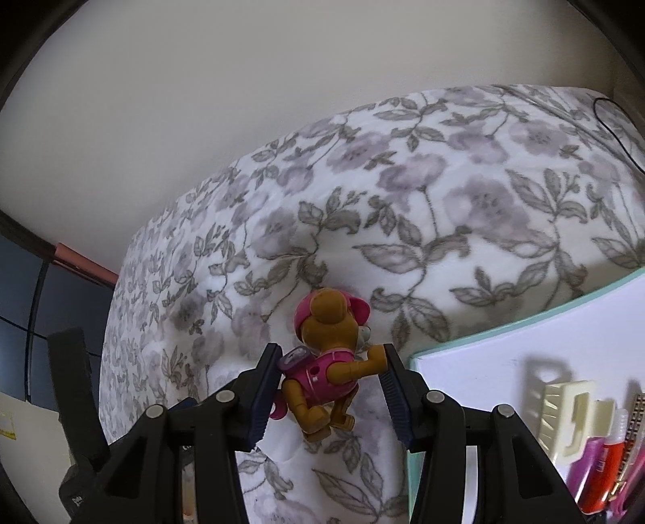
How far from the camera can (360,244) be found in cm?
20.8

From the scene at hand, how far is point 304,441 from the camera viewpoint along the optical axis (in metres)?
0.172

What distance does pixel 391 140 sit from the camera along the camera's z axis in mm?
235

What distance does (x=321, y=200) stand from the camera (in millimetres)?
251

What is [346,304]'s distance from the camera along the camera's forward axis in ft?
0.370

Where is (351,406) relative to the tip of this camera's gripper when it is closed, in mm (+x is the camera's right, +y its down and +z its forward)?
(17, 54, 38)

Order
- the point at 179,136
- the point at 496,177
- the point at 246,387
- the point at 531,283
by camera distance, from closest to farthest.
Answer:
the point at 246,387 < the point at 531,283 < the point at 496,177 < the point at 179,136

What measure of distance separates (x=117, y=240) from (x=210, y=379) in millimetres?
946

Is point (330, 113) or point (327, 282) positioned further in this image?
point (330, 113)

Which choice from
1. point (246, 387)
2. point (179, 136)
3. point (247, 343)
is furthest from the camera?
point (179, 136)

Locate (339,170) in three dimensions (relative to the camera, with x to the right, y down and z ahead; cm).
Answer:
(1.4, -12.6, 25.4)

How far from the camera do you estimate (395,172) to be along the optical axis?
217 millimetres

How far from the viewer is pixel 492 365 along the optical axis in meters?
0.129

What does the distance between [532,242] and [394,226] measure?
0.117 metres

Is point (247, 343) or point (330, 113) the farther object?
point (330, 113)

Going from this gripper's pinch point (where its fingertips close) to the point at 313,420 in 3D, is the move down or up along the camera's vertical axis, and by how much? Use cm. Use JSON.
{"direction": "down", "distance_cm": 1.7}

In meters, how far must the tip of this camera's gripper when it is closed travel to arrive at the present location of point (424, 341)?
0.072

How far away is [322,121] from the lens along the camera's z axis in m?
0.311

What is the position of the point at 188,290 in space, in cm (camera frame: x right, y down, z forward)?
(-20.2, 0.9, 32.3)

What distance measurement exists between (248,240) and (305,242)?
92 mm

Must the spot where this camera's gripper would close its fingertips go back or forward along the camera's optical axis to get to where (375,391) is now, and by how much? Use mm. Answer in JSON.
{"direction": "forward", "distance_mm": 34}

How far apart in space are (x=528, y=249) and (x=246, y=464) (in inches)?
12.09

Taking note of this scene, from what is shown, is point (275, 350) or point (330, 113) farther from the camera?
point (330, 113)

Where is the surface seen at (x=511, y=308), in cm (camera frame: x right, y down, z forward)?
(12.6, 1.7, 13.5)

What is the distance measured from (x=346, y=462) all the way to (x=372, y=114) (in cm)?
37.7

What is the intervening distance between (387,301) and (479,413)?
119 mm

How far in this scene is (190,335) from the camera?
11.30 inches
